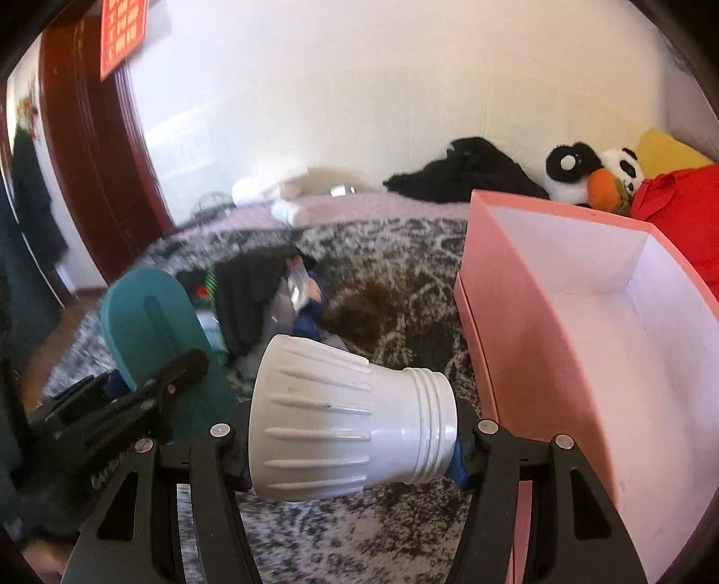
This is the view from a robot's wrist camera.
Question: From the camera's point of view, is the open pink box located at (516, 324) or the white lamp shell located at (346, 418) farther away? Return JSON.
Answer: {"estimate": "open pink box"}

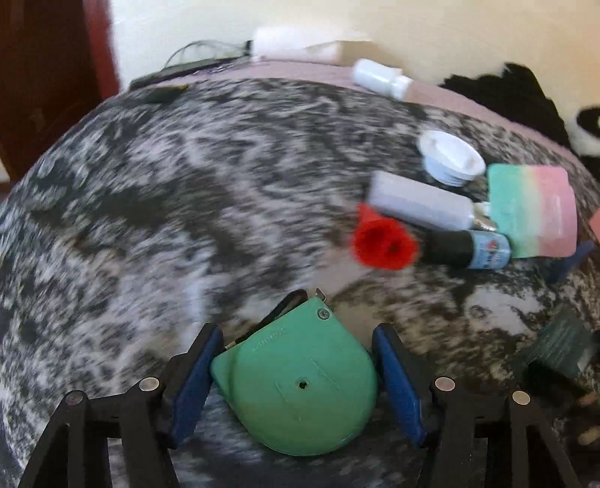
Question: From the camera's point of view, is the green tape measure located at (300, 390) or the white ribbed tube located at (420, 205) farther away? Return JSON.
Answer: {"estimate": "white ribbed tube"}

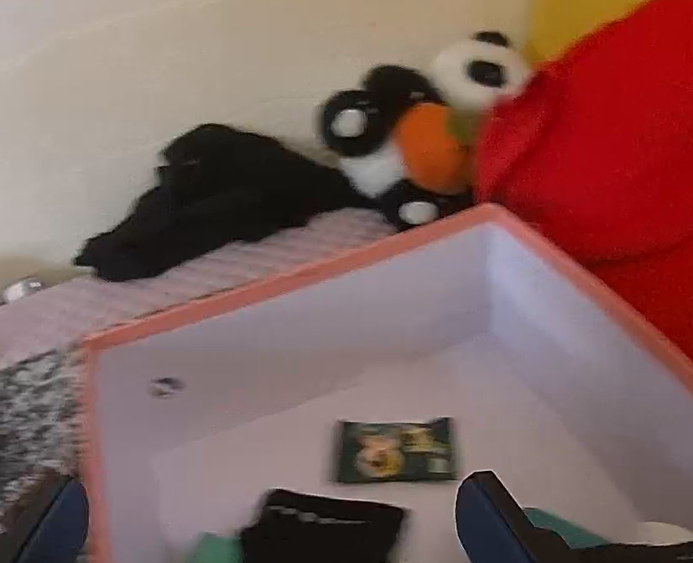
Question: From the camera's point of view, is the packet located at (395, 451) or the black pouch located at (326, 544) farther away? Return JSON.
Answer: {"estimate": "packet"}

